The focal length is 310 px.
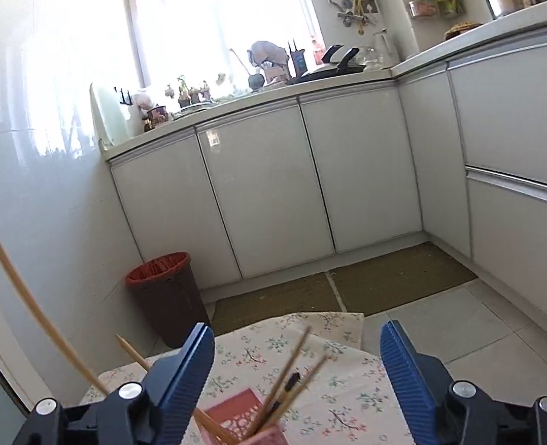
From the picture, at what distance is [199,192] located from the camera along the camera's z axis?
1.173 metres

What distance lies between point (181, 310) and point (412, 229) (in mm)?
970

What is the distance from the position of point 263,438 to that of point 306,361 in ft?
0.763

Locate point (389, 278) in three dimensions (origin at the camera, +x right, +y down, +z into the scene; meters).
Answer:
(0.431, 0.205, 1.092)

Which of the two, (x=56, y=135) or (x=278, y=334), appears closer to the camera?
(x=278, y=334)

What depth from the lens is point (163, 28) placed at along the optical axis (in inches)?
62.47

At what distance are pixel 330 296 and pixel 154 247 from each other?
732 mm

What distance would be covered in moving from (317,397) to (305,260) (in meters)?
0.896

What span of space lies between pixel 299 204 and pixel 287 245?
0.168 meters

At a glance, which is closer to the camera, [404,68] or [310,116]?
[404,68]

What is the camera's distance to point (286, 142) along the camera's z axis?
44.53 inches

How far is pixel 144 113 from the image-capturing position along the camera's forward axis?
158.1cm

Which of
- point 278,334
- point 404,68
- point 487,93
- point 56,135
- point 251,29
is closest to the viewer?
point 278,334

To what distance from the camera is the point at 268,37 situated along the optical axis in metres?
1.605

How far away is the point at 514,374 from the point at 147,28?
92.13 inches

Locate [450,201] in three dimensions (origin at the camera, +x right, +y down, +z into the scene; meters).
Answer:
(0.594, -0.082, 0.934)

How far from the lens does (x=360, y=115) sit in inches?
43.49

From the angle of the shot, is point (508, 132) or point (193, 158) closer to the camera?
point (508, 132)

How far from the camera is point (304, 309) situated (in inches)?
42.17

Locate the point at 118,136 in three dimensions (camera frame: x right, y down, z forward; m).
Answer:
(-0.681, -0.383, 1.219)

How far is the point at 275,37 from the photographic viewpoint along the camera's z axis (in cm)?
160.3

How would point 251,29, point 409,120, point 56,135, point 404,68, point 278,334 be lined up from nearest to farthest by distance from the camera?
point 278,334
point 56,135
point 404,68
point 409,120
point 251,29

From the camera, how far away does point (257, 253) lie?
1.247 m
